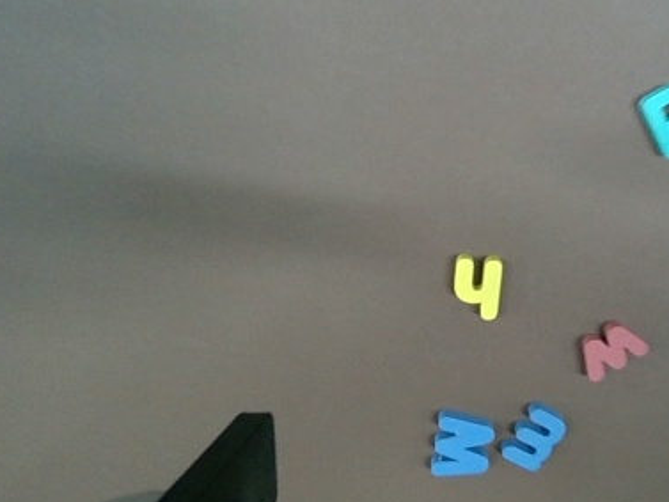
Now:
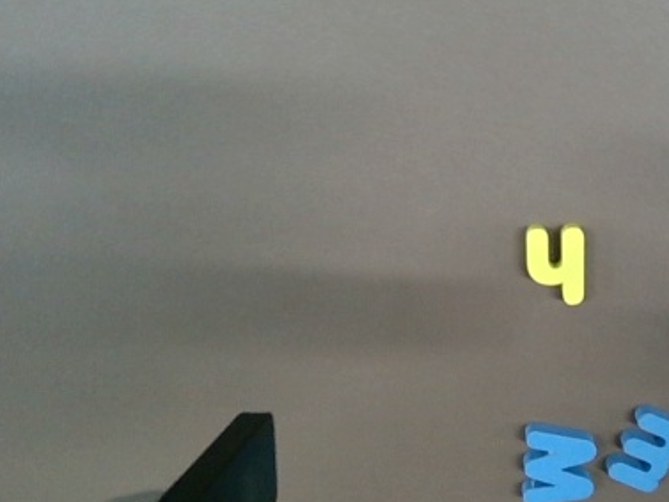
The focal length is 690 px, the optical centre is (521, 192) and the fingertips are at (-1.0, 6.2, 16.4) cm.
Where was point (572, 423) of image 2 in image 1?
[477, 412]
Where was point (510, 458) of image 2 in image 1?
[423, 436]
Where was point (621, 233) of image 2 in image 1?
[533, 264]
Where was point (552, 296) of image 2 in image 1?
[472, 311]
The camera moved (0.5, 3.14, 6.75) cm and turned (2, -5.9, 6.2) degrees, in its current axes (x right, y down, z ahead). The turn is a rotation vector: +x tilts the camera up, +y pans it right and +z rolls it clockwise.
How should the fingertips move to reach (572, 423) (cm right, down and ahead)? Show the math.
In image 1: (477, 412)
Lens distortion: small
With the camera's turn undone = (477, 412) rotated by (-2, 5.9, -6.2) degrees = (574, 439)
Parallax in y = 439 - 423 = 16 px
Pixels from centre = 439 - 192 = 247 px
Depth = (focal length * move down - pixels from centre * move ahead) / parallax = (690 * 3.14 - 247 * 6.75) / 16 = (2166.6 - 1667.25) / 16 = 499.35 / 16 = 31.2 cm
Right of the camera = (x - centre x) * depth / focal length = (572 - 521) * 31.2 / 690 = 2.3 cm
Down from the camera = (y - centre y) * depth / focal length = (423 - 192) * 31.2 / 690 = 10.4 cm
Offset = (right, down, depth) - fingertips = (2.3, 10.4, 31.2) - (-1.0, 6.2, 16.4) = (3.3, 4.2, 14.8) cm
If I closed now, would that point be between the fingertips? no
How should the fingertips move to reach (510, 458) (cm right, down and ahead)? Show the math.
In image 1: (423, 436)
Lens distortion: small, but the point shifts too little to triangulate reliably
Depth ≈ 31.2 cm
Right of the camera = (x - centre x) * depth / focal length = (510 - 521) * 31.2 / 690 = -0.5 cm
Down from the camera = (y - centre y) * depth / focal length = (458 - 192) * 31.2 / 690 = 12.0 cm
Offset = (right, down, depth) - fingertips = (-0.5, 12.0, 31.2) - (-1.0, 6.2, 16.4) = (0.5, 5.8, 14.8) cm
If I closed now, would that point be between the fingertips? no
